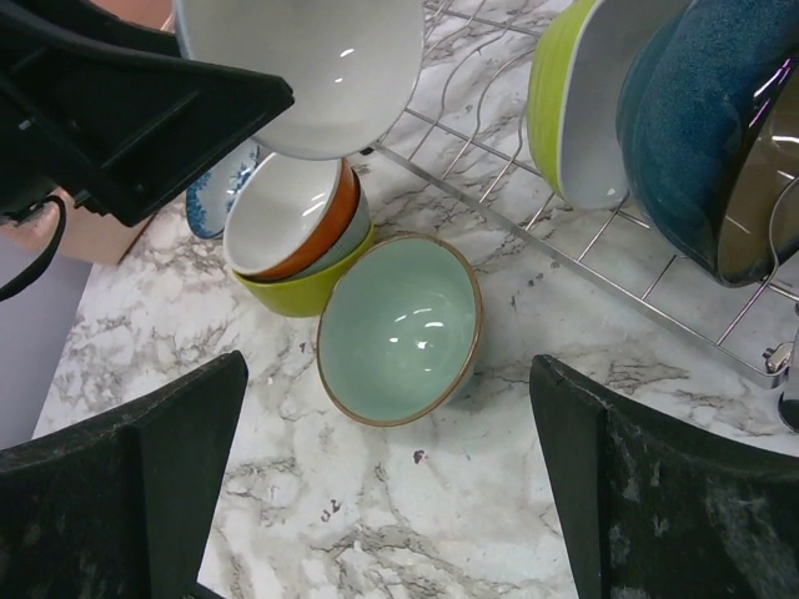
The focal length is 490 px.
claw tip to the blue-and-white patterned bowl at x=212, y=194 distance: 0.402 m
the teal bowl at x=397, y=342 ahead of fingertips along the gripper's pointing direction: 0.127 m
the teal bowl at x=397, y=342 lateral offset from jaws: 0.002 m to the right
